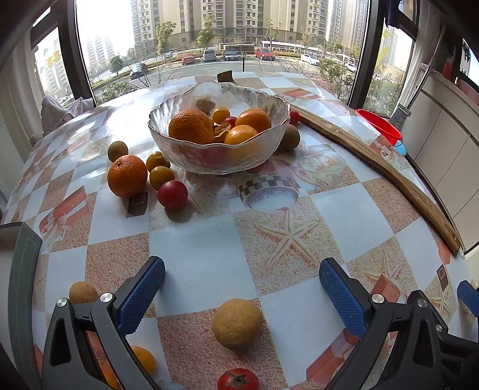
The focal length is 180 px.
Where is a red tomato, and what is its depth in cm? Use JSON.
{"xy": [173, 194], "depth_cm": 12.8}
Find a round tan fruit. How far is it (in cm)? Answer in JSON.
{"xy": [237, 323], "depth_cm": 7.7}
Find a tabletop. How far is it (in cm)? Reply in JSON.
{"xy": [209, 261], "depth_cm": 11.6}
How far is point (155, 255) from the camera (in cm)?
11.7
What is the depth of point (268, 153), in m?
0.140
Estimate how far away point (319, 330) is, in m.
0.087
